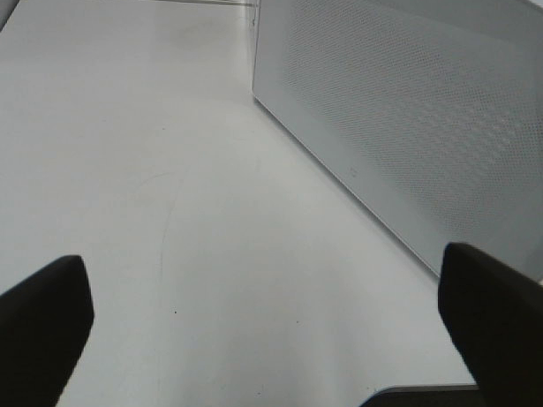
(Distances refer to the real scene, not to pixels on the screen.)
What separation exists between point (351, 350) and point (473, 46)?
0.809 feet

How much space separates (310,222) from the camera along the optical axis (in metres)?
0.441

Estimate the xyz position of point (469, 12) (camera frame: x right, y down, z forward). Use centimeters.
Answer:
(12.2, -11.8, 26.8)

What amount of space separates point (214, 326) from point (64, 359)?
0.882 ft

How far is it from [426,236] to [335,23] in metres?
0.203

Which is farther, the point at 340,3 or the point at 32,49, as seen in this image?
the point at 32,49

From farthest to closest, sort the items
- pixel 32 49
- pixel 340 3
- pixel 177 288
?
pixel 32 49 → pixel 177 288 → pixel 340 3

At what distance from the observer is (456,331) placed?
4.62 inches

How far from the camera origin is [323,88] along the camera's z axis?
1.370 ft

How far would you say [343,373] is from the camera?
356 mm

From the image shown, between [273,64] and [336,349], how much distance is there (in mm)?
296

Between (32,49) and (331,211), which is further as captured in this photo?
(32,49)

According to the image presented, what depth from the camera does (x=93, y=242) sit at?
406mm

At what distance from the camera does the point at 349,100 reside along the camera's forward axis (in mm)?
394

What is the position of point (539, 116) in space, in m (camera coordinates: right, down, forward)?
(0.159, -0.052, 0.262)

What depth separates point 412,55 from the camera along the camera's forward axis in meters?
0.317

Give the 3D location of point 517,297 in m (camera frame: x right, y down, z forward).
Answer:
(0.050, 0.019, 0.091)

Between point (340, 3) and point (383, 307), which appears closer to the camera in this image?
point (340, 3)

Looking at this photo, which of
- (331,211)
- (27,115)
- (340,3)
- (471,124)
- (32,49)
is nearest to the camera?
(471,124)

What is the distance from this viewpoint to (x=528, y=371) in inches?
3.51

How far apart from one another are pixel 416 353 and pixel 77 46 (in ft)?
1.814

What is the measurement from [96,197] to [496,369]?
1.335 feet

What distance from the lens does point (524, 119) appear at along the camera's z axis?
271 millimetres
